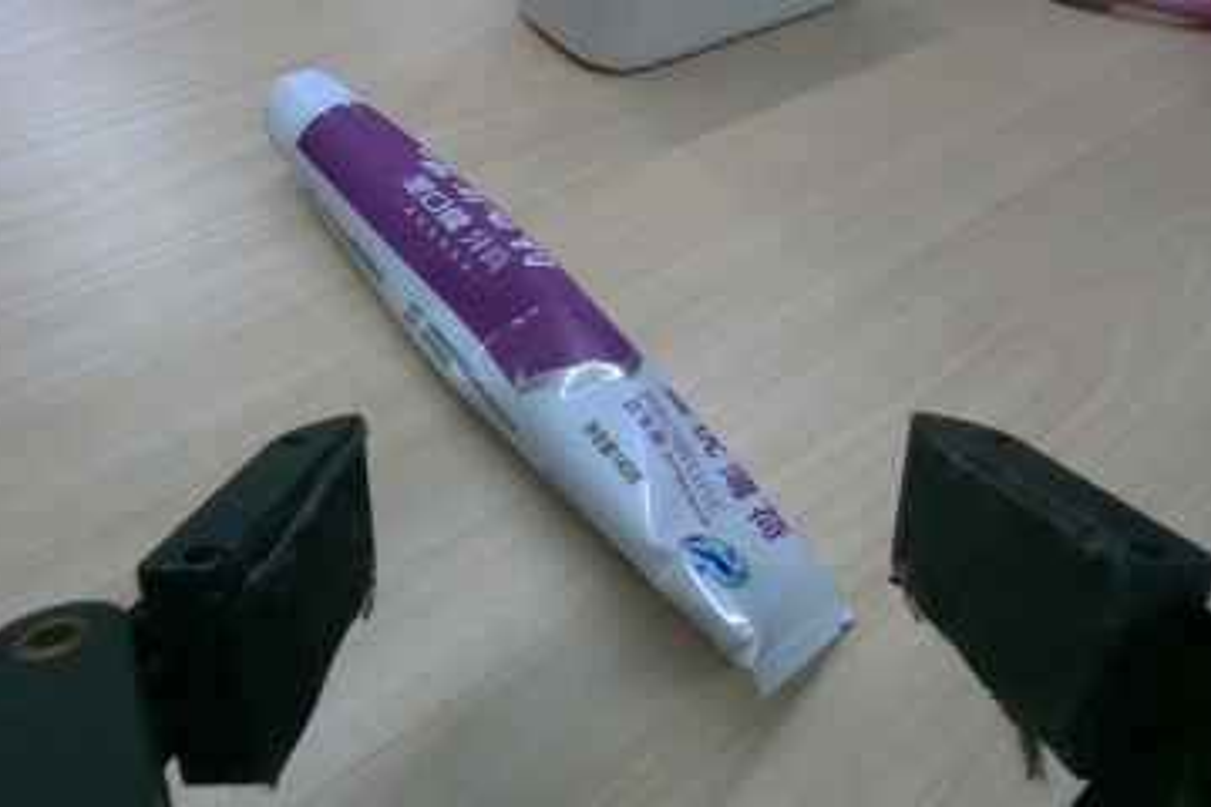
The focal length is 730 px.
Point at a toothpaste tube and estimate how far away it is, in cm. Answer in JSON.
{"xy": [533, 354], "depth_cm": 15.4}
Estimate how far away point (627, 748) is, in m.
0.132
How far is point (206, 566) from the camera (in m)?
0.063
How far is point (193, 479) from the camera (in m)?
0.156
